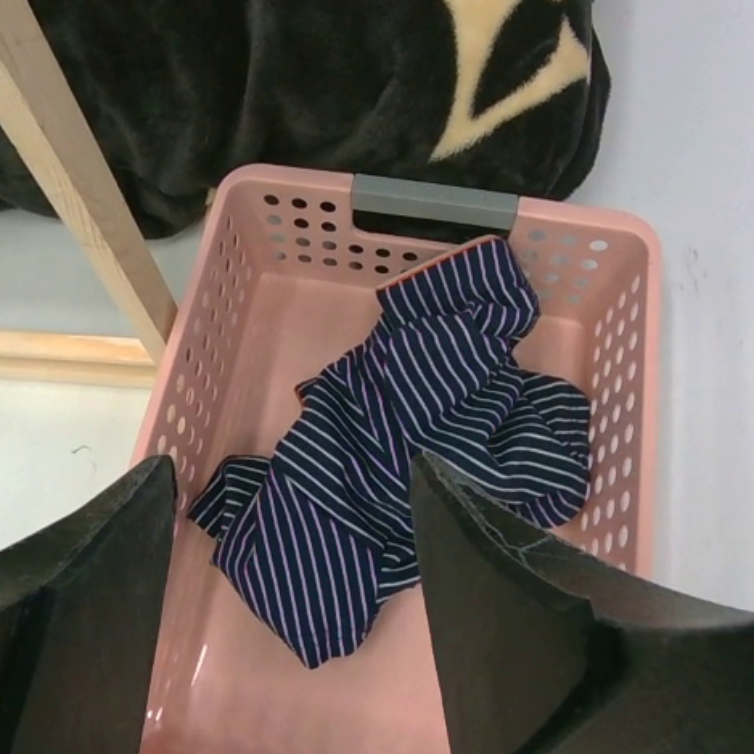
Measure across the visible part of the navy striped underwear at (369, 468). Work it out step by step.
Physical span ≈ 16.9 cm
Edges: (214, 563), (525, 373)
Apparent span = √((525 − 214)² + (563 − 373)²) = 364 px
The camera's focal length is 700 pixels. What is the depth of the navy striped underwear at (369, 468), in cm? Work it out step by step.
Depth = focal length × physical span / apparent span = 700 × 16.9 / 364 = 32.5 cm
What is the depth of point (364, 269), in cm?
39.0
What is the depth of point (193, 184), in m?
0.38
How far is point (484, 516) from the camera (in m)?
0.10
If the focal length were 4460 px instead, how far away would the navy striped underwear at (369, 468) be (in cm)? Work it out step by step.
Depth = focal length × physical span / apparent span = 4460 × 16.9 / 364 = 207.1 cm
